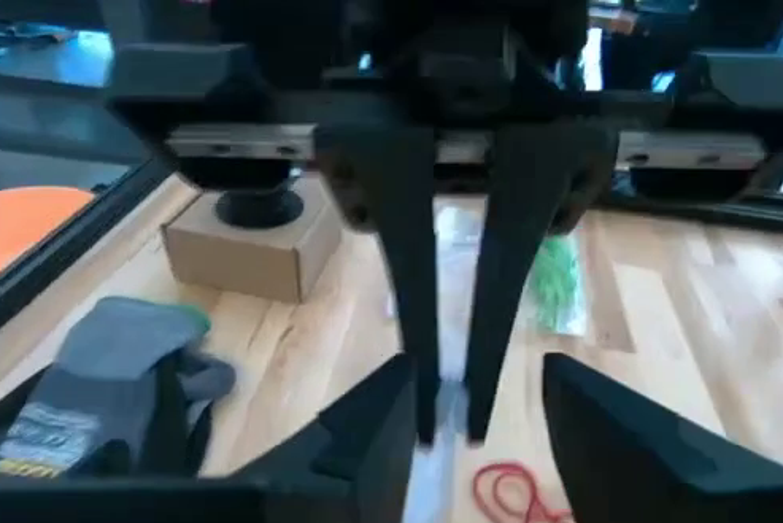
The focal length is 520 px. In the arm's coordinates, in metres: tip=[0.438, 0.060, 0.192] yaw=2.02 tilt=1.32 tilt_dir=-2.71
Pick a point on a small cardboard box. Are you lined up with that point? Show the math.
Small cardboard box: pixel (266, 263)
Going straight down, the gripper lands at: (474, 443)
Error right in the picture ≈ -0.128 m
Error up in the picture ≈ 0.243 m
Picture right, in the arm's axes = (cos(yaw), sin(yaw)) = (cos(2.02), sin(2.02)) = (-0.434, 0.901)
Picture up, in the arm's axes = (-sin(yaw), cos(yaw)) = (-0.901, -0.434)
Move = error right * picture right + error up * picture up = -0.128 * (-0.434, 0.901) + 0.243 * (-0.901, -0.434) = (-0.163, -0.221) m
New position = tip + move = (0.438, 0.060) + (-0.163, -0.221) = (0.275, -0.161) m
Length of the move = sqrt((-0.163)^2 + (-0.221)^2) = 0.275 m
Lined up (within 0.02 m)? 0.275 >= 0.02, so no
